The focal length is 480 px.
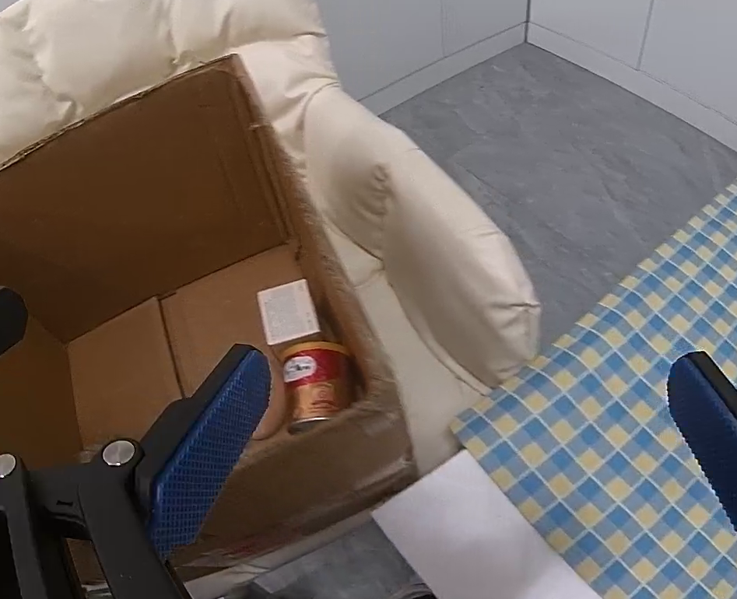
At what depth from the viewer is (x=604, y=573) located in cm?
25.0

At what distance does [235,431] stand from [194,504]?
0.02 metres

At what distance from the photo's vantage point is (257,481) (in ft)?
0.62

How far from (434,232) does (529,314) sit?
9.1 cm

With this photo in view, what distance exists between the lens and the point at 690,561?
0.773ft

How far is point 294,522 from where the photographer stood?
28.3cm

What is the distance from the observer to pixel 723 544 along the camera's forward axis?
0.23 metres

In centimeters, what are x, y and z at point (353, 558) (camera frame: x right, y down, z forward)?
(-4.4, 43.0, 71.1)

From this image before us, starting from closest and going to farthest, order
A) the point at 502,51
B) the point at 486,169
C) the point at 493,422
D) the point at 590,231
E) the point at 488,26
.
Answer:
the point at 493,422, the point at 590,231, the point at 486,169, the point at 488,26, the point at 502,51

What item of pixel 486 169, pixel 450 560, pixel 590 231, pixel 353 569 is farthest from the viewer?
pixel 486 169

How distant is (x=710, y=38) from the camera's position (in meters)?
0.83

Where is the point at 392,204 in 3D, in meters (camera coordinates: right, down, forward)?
(0.019, -0.075, 0.375)

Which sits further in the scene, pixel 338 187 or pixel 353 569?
pixel 353 569

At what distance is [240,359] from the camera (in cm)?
10.9

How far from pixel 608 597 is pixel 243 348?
0.936ft

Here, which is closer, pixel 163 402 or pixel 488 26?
pixel 163 402

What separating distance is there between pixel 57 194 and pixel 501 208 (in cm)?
89.4

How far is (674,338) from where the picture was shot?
1.060ft

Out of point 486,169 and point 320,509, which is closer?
point 320,509

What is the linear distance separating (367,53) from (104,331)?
3.108 ft

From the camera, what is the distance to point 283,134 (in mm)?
497

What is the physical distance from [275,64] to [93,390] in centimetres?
38.6

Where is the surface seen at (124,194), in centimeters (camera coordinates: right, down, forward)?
(-20.7, -7.6, 35.7)
